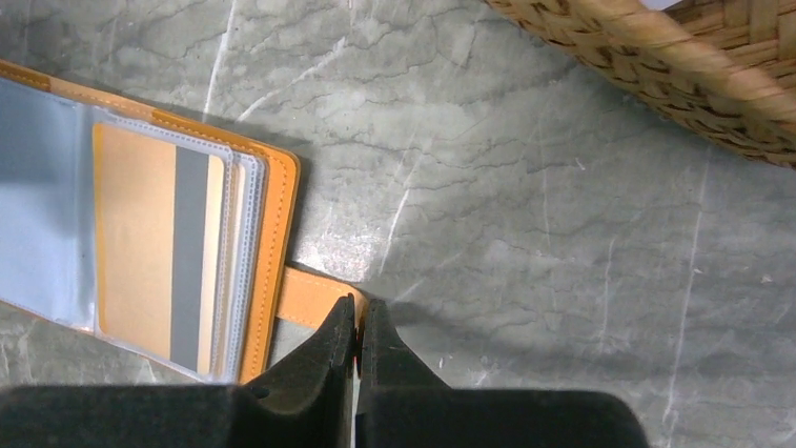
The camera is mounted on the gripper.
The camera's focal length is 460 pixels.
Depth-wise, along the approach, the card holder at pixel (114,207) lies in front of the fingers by 3.7 cm.
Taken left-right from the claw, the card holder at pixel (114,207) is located 9.2 cm left.
